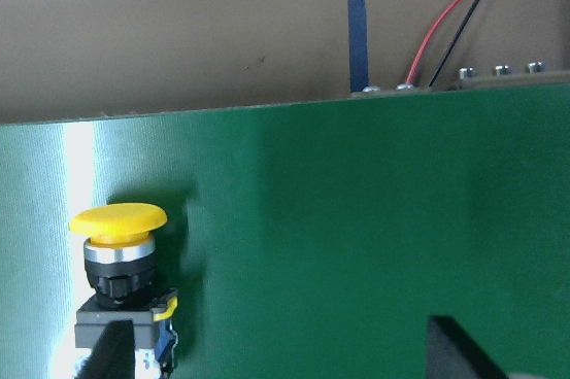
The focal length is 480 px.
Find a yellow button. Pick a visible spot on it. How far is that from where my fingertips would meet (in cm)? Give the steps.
Where the fingertips would meet: at (277, 329), depth ≈ 16.0 cm
Yellow button: at (122, 224), depth ≈ 19.6 cm
Forward = object depth - fingertip depth = 19.6 - 16.0 = 3.6 cm
Right of the fingertips ≈ -6.1 cm
Down from the fingertips ≈ -3.0 cm
Distance = sqrt(forward^2 + right^2 + down^2) = sqrt(3.6^2 + (-6.1)^2 + (-3.0)^2) = 7.7 cm
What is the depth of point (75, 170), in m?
0.220
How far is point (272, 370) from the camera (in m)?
0.215
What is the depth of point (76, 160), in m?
0.220
